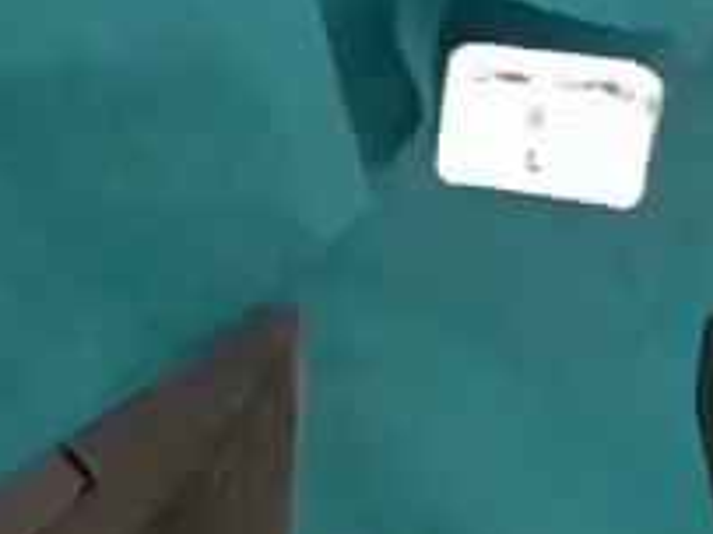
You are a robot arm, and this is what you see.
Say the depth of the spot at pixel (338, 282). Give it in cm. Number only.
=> 25.2
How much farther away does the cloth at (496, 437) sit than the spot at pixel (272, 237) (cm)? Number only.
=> 4.2
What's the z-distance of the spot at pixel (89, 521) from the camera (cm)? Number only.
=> 6.6
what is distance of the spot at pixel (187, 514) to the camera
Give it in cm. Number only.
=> 7.0
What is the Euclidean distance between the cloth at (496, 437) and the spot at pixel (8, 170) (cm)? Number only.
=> 12.7
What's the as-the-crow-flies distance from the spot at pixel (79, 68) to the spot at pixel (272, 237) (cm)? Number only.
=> 4.9
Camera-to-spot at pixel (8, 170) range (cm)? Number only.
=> 20.3
